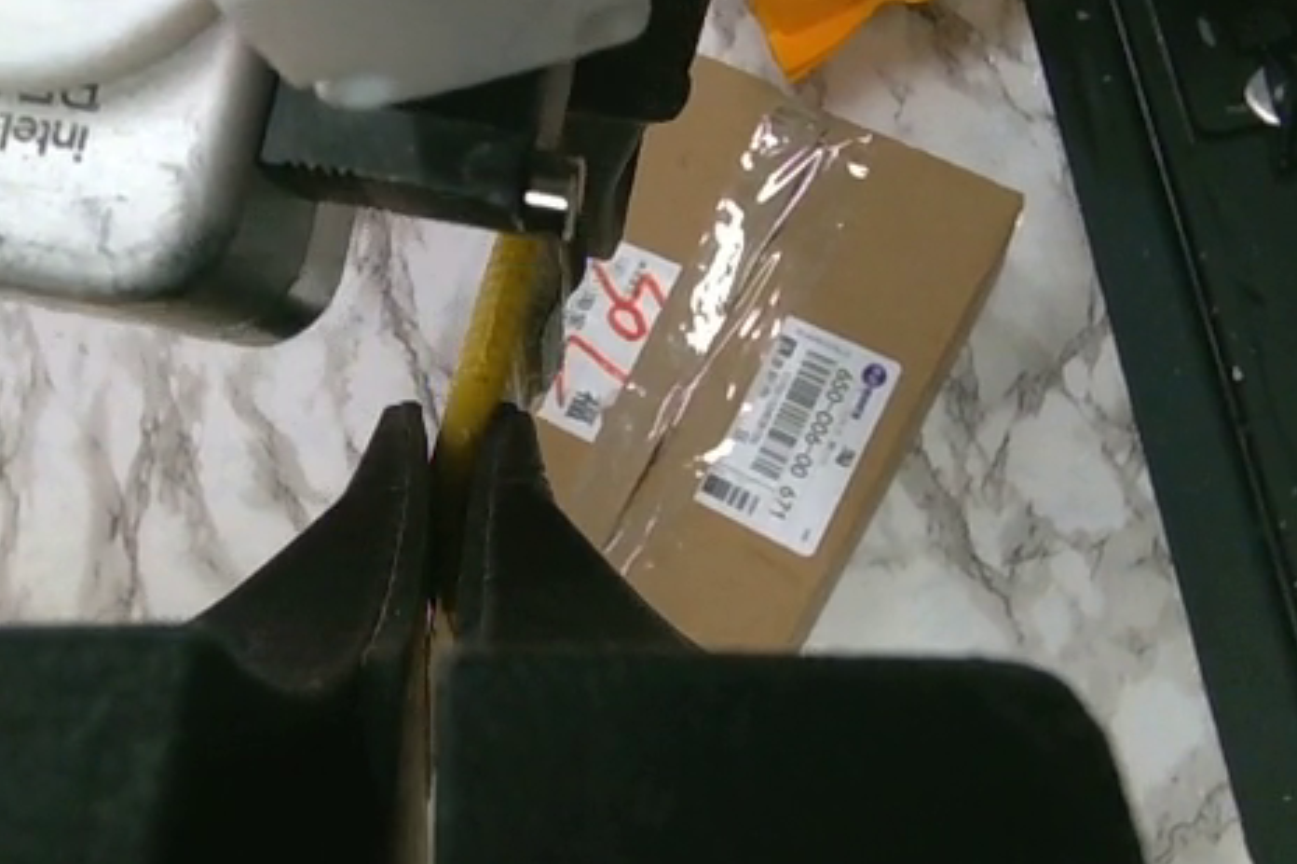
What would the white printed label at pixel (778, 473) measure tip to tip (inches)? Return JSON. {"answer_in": 3.0}
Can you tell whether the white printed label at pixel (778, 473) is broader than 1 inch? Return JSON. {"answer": true}
